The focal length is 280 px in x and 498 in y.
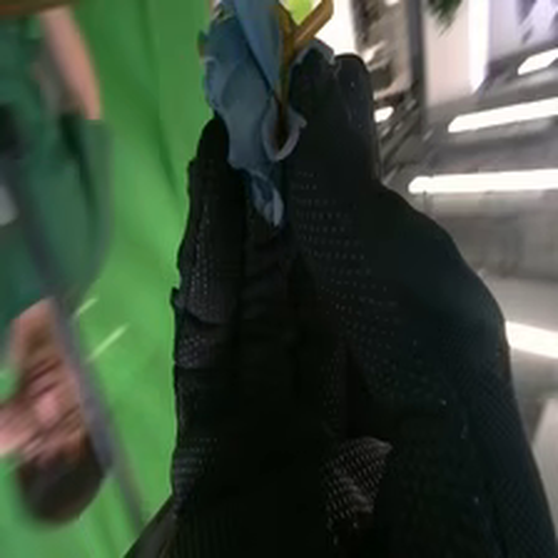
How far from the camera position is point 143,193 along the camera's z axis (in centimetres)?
116.9

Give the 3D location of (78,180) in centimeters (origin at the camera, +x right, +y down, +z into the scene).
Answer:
(-52.0, -13.9, 71.3)

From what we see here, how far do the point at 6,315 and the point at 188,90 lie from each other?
0.86 meters

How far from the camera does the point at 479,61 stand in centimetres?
392.9

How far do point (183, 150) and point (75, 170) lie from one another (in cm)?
58.3

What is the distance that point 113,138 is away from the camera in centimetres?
107.4

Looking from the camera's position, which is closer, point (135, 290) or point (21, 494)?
point (21, 494)

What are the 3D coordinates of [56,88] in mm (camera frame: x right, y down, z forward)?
(-565, -266, 698)

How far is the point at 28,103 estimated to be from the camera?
0.62 meters

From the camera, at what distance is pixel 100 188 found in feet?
2.51

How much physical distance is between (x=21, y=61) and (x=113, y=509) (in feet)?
3.55

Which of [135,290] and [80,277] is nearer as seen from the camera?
[80,277]

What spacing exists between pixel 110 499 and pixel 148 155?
0.87 m

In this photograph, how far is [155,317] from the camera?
1.29m

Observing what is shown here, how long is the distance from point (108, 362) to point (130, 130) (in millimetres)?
553

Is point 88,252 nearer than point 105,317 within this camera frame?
Yes

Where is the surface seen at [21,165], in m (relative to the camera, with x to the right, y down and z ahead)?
(-0.560, -0.135, 0.600)

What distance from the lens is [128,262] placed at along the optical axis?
1188 mm

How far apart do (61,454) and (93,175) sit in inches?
15.57

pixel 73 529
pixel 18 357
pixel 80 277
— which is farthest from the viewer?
pixel 73 529

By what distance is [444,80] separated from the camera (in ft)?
13.62

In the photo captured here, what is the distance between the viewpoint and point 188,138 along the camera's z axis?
1277 millimetres

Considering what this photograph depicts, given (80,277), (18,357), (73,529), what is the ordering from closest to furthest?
(18,357)
(80,277)
(73,529)
